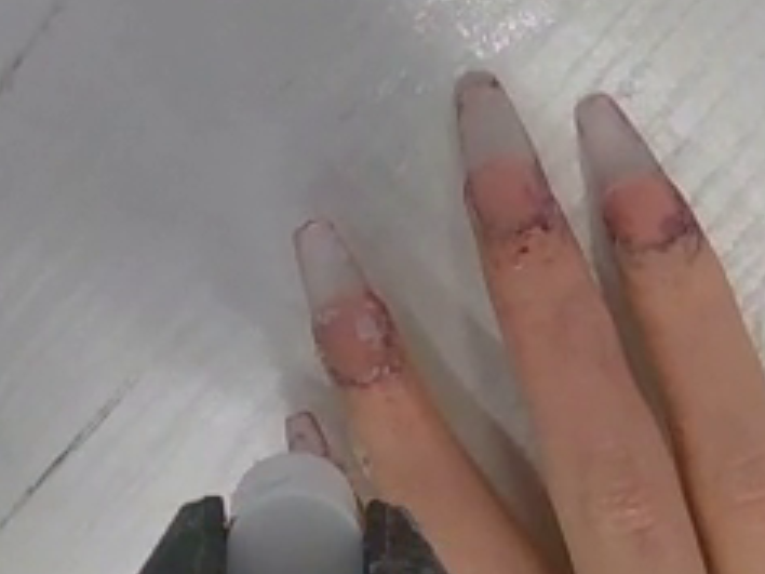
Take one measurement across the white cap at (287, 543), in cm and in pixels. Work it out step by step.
Real size ≈ 1.4 cm
Edges: (228, 543), (361, 543)
Apparent size = 361 - 228 = 133 px
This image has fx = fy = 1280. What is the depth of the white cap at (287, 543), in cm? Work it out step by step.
Distance from the camera = focal length × real size / apparent size = 1280 × 1.4 / 133 = 13.5 cm
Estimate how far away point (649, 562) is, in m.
0.172
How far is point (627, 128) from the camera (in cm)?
17.7
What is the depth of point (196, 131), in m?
0.179
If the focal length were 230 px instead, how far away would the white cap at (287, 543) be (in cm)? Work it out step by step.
Distance from the camera = focal length × real size / apparent size = 230 × 1.4 / 133 = 2.4 cm
